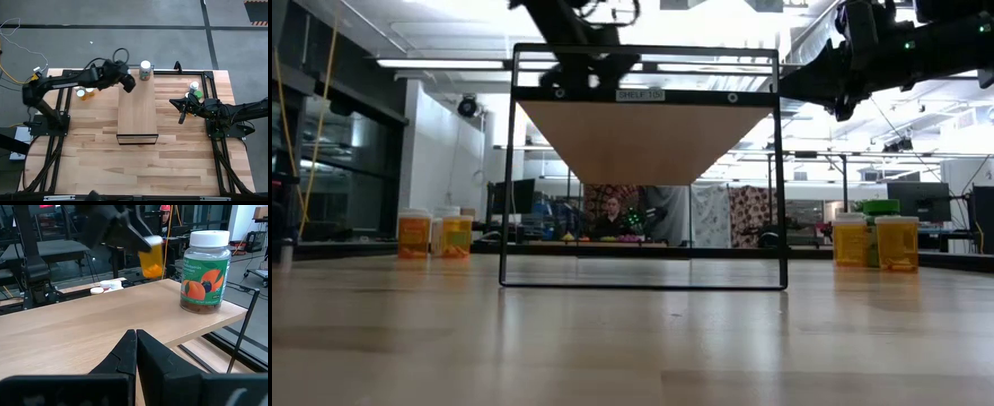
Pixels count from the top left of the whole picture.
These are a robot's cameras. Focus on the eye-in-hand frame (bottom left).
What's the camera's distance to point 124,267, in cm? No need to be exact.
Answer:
About 339 cm.
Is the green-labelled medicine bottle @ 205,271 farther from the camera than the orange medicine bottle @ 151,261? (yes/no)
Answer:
No.
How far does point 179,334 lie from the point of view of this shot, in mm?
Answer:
About 245 mm.
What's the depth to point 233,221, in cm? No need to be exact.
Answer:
About 439 cm.
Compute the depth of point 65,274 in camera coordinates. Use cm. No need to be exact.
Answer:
About 336 cm.
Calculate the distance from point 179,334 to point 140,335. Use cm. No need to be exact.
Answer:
About 16 cm.
